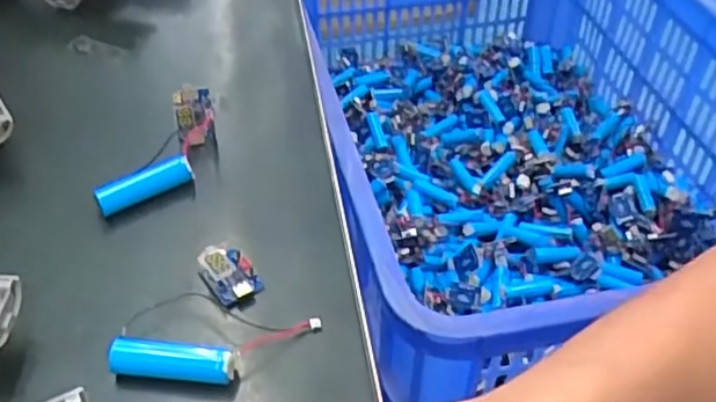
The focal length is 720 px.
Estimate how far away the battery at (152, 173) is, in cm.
38.2
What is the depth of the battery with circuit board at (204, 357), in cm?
31.2
